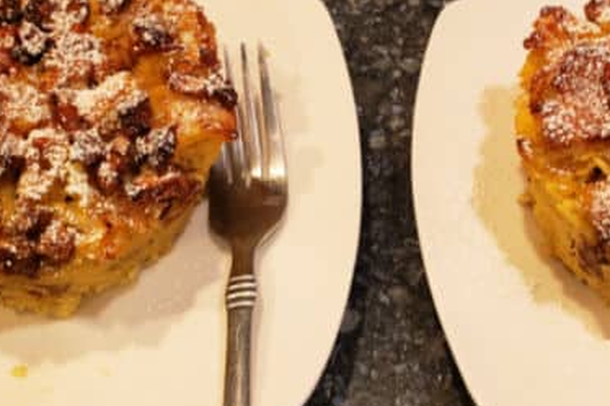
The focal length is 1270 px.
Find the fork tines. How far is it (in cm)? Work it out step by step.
Location: (255, 121)
Edge pixels: (245, 44), (258, 178)
Size in pixels = sqrt((258 - 245)^2 + (178 - 44)^2) = 135 px
Physical size ≈ 4.7 cm
Depth = focal length * physical size / size in pixels = 1270 * 4.7 / 135 = 44.2 cm
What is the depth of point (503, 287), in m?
0.420
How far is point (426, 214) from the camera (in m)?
0.430
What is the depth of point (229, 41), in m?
0.466
